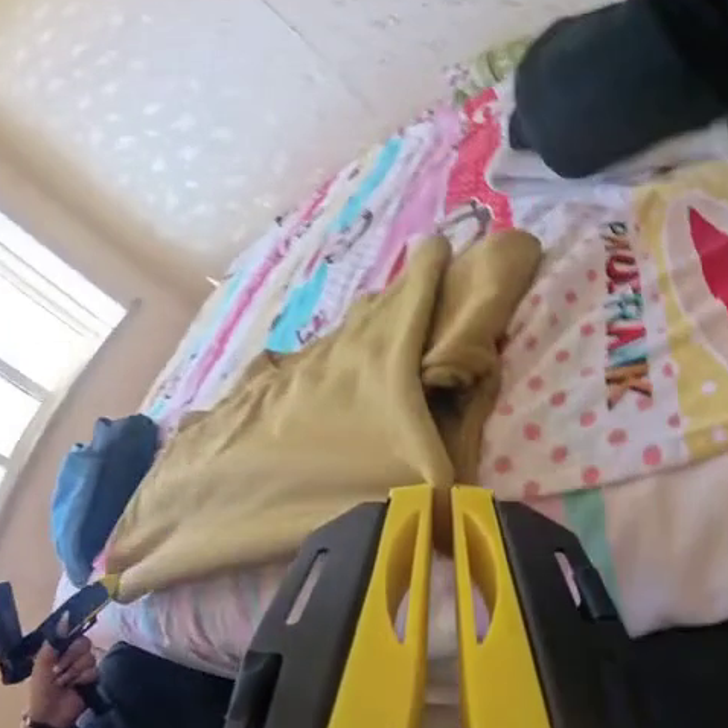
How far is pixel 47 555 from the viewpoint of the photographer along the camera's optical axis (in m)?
1.373

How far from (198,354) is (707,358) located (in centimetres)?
128.3

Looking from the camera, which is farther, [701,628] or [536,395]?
[536,395]

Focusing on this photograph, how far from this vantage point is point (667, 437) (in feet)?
0.516

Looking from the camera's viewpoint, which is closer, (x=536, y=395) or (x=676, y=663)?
(x=676, y=663)

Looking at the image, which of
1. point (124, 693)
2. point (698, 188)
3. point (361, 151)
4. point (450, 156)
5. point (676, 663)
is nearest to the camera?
point (676, 663)

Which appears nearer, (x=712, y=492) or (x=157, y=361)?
(x=712, y=492)

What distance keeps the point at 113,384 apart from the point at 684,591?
2.278 m

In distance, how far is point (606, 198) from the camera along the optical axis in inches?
13.81

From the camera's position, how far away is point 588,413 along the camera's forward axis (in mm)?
195

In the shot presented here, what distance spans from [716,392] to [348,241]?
29.91 inches

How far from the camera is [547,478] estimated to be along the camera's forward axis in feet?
0.619

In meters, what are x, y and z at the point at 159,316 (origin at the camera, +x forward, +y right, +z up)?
(2.256, -1.101, 0.308)

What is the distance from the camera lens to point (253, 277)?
1.416m

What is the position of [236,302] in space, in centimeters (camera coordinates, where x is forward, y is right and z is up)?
(134.3, -39.3, 20.3)

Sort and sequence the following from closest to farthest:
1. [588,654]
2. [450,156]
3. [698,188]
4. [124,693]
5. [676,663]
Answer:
[588,654], [676,663], [698,188], [124,693], [450,156]

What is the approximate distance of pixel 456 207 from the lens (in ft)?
1.949

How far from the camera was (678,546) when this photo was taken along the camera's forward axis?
13.6 cm

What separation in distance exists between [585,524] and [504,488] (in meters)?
0.047

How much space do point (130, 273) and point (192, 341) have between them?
1.056 meters

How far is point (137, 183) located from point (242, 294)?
121.8 centimetres

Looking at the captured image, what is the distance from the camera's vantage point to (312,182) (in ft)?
6.149

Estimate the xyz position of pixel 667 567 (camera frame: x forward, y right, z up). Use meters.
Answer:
(0.136, 0.130, -0.079)
